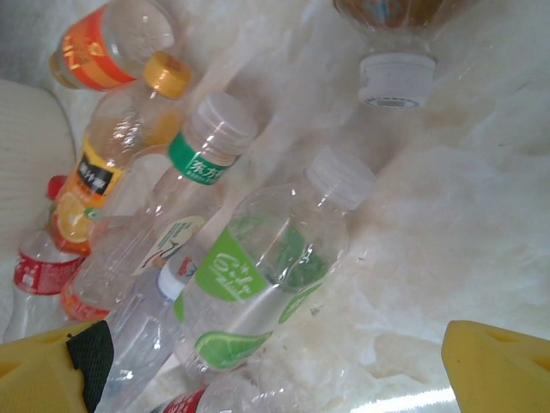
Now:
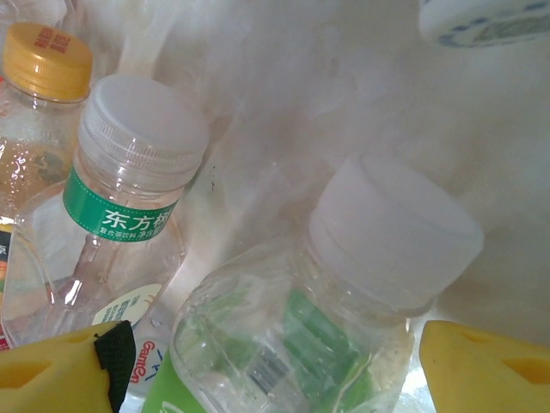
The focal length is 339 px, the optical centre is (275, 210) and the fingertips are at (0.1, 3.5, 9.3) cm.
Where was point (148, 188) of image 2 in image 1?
[220, 151]
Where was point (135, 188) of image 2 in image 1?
[214, 150]
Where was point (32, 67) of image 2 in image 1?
[161, 76]
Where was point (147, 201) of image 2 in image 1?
[217, 160]
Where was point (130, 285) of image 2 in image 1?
[191, 211]
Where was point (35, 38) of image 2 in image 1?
[165, 60]
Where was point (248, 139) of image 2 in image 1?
[277, 137]
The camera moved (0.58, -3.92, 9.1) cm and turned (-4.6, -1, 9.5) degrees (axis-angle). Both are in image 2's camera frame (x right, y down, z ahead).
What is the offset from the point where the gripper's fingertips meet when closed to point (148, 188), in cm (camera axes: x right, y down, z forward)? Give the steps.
Match in image 1: (220, 151)
Lens distortion: small
With the camera's turn undone = (220, 151) rotated by (4.6, 1, -9.5) degrees = (214, 132)
Shift in x = 214 - 148 = 66 px
Pixels from centre = 214 - 275 = -61 px
Depth = (focal length * move right - pixels from centre * move ahead) / shift = (339 * 0.58 - (-61) * 9.1) / 66 = (196.62 - (-555.1)) / 66 = 751.72 / 66 = 11.4 cm
Right of the camera = (x - centre x) * depth / focal length = (148 - 275) * 11.4 / 339 = -4.3 cm
Down from the camera = (y - centre y) * depth / focal length = (188 - 210) * 11.4 / 339 = -0.7 cm
Offset = (right, down, depth) - fingertips = (-4.3, -0.7, 11.4) - (0.1, 3.5, 9.3) = (-4.4, -4.2, 2.1) cm
Between the fingers? no
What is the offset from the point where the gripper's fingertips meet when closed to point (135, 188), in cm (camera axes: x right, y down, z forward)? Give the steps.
Match in image 1: (214, 150)
Lens distortion: small
With the camera's turn undone = (214, 150) rotated by (4.6, 1, -9.5) degrees = (208, 132)
Shift in x = 208 - 135 = 73 px
Pixels from centre = 208 - 275 = -67 px
Depth = (focal length * move right - pixels from centre * move ahead) / shift = (339 * 0.58 - (-67) * 9.1) / 73 = (196.62 - (-609.7)) / 73 = 806.32 / 73 = 11.0 cm
Right of the camera = (x - centre x) * depth / focal length = (135 - 275) * 11.0 / 339 = -4.5 cm
Down from the camera = (y - centre y) * depth / focal length = (188 - 210) * 11.0 / 339 = -0.7 cm
Offset = (right, down, depth) - fingertips = (-4.5, -0.7, 11.0) - (0.1, 3.5, 9.3) = (-4.6, -4.2, 1.7) cm
Between the fingers? no
